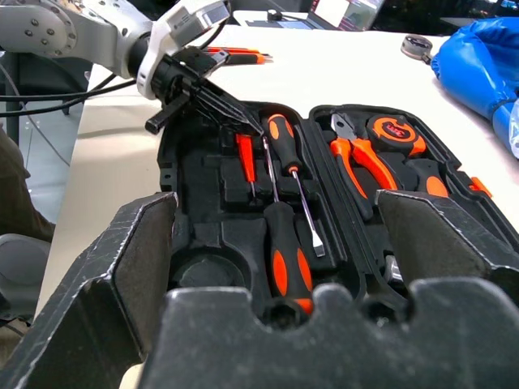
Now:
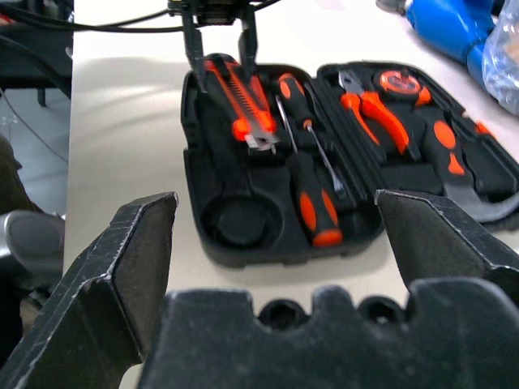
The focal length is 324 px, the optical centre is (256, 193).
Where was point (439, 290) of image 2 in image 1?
on the gripper
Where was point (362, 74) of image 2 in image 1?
[357, 118]
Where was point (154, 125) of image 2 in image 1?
[135, 159]
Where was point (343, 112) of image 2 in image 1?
[331, 158]
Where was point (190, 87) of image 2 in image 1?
[176, 125]
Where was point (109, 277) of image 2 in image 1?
on the gripper
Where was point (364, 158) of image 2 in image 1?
[348, 212]
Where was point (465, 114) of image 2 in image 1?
[460, 168]
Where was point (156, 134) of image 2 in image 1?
[135, 169]
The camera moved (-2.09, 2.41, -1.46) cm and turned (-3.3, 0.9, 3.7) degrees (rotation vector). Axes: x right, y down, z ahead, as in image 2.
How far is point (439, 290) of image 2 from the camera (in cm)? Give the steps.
In image 1: it moves with the camera, so can't triangulate
Depth by eye ~ 5.0 cm
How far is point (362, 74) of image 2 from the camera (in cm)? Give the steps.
In image 1: (357, 118)
Lens distortion: small
Corrected for the turn = (357, 118) rotated by (3.3, -0.9, -3.7) degrees = (347, 92)
Disparity in y = 92 - 74 = 18 px
Pixels from centre = 92 - 193 = -101 px
Depth = (focal length * move down - pixels from centre * move ahead) / disparity = (324 * 2.41 - (-101) * (-1.46)) / 18 = (780.84 - 147.46) / 18 = 633.38 / 18 = 35.2 cm
